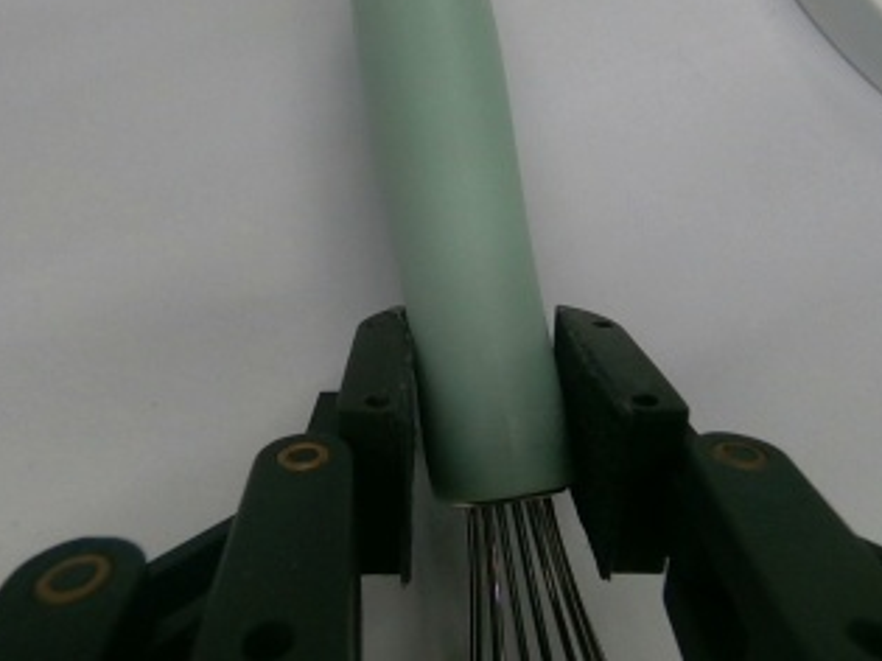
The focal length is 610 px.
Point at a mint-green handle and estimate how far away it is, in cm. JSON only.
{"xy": [435, 79], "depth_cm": 8.7}
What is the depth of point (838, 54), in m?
0.135
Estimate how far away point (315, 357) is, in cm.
11.5
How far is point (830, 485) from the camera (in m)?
0.118
